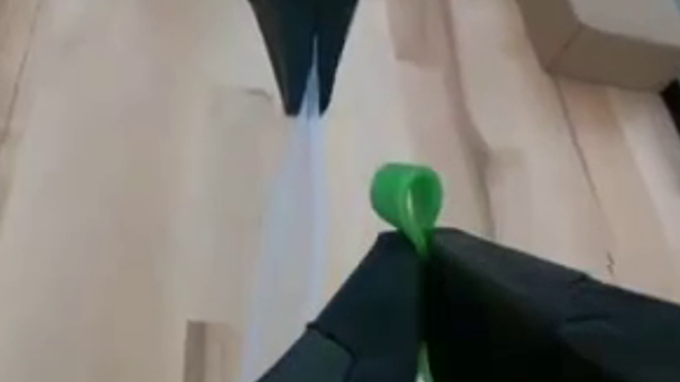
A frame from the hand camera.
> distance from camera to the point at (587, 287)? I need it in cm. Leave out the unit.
7.7
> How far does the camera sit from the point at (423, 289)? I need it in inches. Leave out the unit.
3.4
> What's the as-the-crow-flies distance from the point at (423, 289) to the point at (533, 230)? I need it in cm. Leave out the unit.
39.7
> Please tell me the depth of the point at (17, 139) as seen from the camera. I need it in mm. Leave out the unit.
391
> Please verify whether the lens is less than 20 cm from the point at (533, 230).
No
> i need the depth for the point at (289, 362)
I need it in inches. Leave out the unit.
2.7
